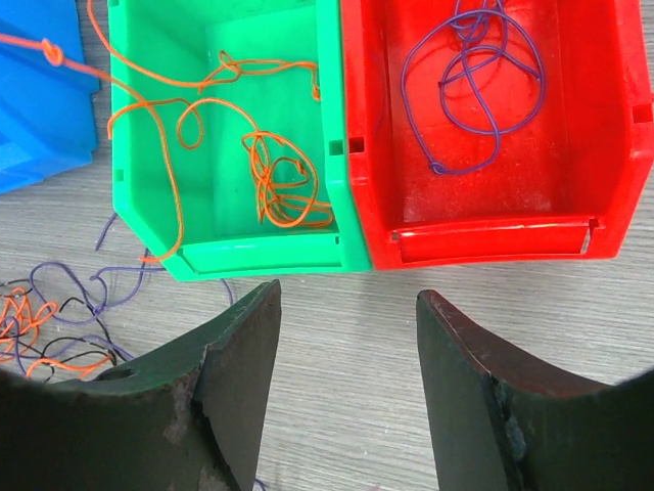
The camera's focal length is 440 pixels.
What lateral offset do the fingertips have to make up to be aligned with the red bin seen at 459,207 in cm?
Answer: Right 6.3 centimeters
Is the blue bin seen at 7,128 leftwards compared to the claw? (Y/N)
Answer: Y
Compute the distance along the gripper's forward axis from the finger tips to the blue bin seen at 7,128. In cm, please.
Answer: 12.2 centimeters
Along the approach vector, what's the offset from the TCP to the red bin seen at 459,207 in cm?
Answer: 9.9 centimeters
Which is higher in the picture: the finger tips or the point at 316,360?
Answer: The finger tips
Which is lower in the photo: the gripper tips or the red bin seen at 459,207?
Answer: The gripper tips
